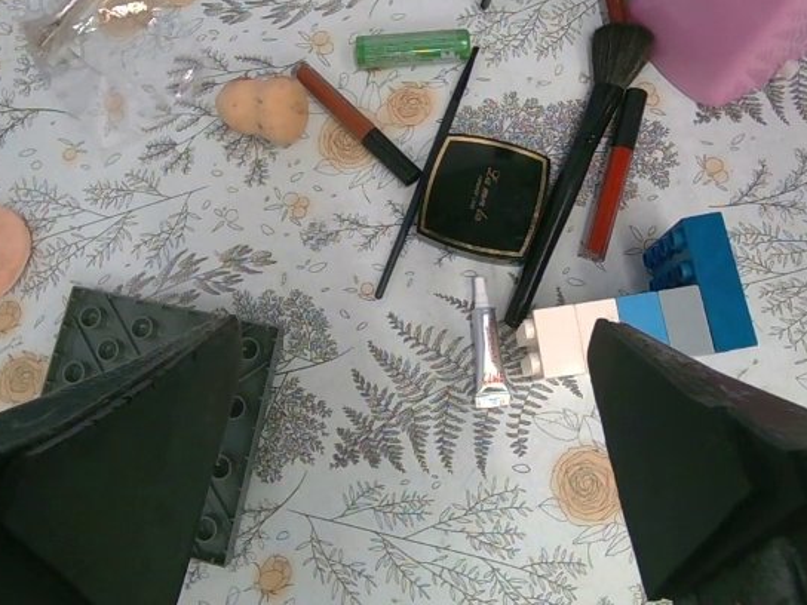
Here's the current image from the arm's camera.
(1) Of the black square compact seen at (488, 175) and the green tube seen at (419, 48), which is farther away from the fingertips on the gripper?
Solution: The green tube.
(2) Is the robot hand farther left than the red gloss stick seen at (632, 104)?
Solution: Yes.
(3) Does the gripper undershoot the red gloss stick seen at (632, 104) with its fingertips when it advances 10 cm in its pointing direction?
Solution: Yes.
